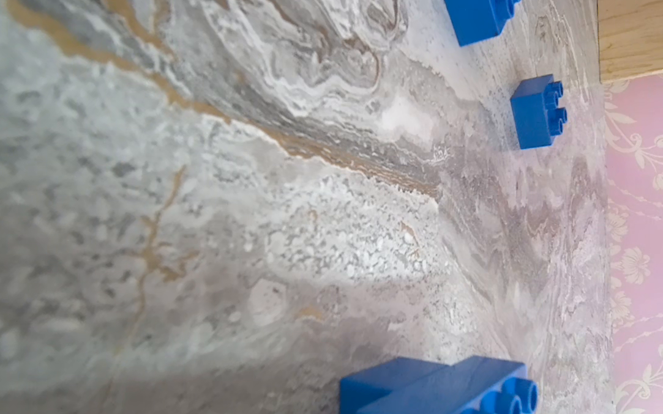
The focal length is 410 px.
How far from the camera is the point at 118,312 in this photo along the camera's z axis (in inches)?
3.14

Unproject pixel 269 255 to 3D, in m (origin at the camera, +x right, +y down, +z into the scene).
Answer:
(-0.013, 0.011, 0.103)

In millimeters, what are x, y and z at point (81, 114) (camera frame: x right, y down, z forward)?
(-39, -14, 78)

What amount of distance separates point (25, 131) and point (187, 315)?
3.8 centimetres

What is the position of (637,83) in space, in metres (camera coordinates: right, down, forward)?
(0.453, -0.174, 0.540)

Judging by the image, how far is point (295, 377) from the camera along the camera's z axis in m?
0.106

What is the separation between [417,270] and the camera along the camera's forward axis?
5.87 inches

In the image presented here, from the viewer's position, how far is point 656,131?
52.3 cm

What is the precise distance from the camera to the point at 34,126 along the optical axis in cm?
7.4

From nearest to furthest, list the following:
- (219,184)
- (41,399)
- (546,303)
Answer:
(41,399) < (219,184) < (546,303)

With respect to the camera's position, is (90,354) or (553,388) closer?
(90,354)

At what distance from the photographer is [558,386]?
286 millimetres

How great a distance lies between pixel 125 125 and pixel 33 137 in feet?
0.042

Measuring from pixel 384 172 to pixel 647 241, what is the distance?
1.961ft

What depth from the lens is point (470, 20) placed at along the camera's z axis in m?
0.173

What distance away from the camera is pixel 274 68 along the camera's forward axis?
0.351ft

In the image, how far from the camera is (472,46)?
194 millimetres

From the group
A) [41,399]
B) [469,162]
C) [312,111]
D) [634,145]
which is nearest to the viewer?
[41,399]

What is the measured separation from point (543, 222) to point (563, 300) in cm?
8.2

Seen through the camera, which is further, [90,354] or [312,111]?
[312,111]

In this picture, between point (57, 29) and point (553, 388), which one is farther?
point (553, 388)

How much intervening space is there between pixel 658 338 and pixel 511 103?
20.71 inches

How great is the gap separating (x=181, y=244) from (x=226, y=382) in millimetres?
29
